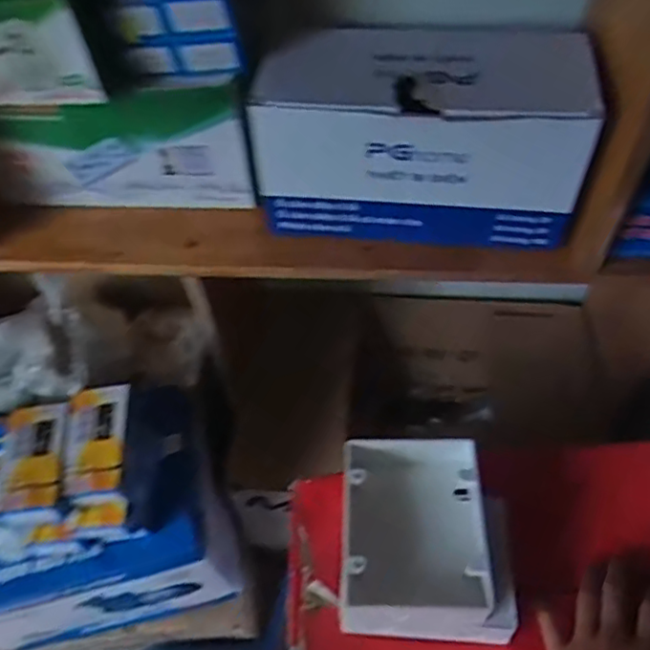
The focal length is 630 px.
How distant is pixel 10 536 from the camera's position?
61.4 centimetres

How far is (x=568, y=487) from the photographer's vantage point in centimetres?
59.3

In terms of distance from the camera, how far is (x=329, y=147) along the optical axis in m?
0.536

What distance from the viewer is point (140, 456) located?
636 mm

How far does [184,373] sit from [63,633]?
1.177 feet

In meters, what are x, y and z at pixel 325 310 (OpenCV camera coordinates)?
(0.001, -0.020, 0.843)

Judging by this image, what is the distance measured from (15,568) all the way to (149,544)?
0.447 ft

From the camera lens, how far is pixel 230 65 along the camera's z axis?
1.729 feet

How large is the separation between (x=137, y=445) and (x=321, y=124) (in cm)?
36.5

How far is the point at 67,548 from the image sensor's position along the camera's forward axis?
2.072 ft

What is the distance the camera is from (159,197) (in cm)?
65.0

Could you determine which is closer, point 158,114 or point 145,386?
point 158,114

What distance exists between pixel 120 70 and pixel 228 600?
666 millimetres

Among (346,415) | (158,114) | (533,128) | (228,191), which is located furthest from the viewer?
(346,415)

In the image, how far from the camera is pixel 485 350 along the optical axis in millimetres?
904

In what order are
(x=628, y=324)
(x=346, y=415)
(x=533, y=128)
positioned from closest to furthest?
(x=533, y=128)
(x=628, y=324)
(x=346, y=415)

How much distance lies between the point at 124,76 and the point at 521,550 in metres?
0.558

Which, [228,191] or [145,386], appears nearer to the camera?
[228,191]

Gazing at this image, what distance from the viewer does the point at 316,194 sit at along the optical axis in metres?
0.585

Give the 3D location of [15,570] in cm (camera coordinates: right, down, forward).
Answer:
(-31.6, 25.1, 64.2)

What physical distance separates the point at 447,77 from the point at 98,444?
1.494 feet

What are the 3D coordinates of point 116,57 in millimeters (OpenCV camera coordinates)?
(-177, -226, 532)

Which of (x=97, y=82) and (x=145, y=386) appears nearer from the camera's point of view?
(x=97, y=82)
